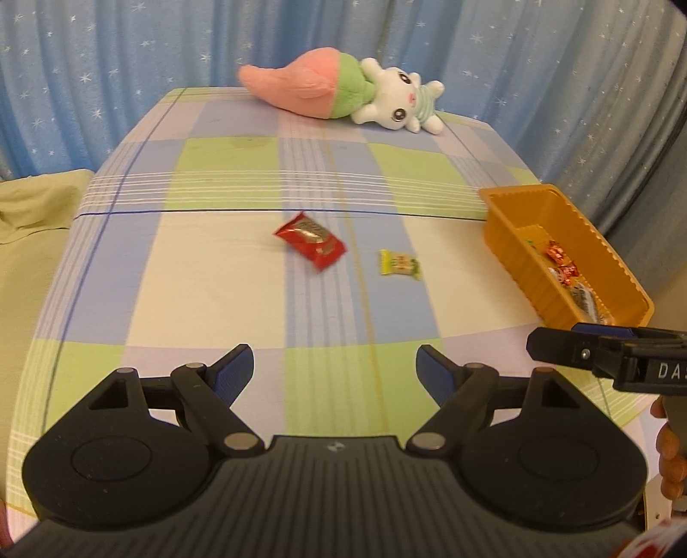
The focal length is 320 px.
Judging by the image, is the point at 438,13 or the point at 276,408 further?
the point at 438,13

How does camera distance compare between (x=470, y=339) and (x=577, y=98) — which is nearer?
(x=470, y=339)

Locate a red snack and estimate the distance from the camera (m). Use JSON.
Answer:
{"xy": [310, 241], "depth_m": 0.312}

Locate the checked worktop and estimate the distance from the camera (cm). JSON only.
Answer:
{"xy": [215, 275], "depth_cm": 29.9}

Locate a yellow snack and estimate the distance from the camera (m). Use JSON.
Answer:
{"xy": [399, 264], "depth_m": 0.336}

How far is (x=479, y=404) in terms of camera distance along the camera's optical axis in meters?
0.07

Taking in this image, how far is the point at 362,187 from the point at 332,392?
0.909 feet

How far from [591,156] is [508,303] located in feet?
3.70

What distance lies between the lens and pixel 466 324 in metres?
0.31

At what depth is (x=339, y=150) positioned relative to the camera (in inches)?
18.68

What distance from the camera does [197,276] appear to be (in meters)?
0.29

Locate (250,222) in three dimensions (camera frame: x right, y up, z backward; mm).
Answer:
(-95, 56, -350)

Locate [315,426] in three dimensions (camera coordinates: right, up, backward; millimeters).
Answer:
(-15, -119, -227)

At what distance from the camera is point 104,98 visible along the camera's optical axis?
58.2 centimetres

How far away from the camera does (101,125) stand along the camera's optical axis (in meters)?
0.63

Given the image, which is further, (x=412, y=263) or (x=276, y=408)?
(x=412, y=263)

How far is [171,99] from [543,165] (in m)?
1.07

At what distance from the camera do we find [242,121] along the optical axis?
49.7cm

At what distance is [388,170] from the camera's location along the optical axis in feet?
1.51

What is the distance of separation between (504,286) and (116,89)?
3.092 feet
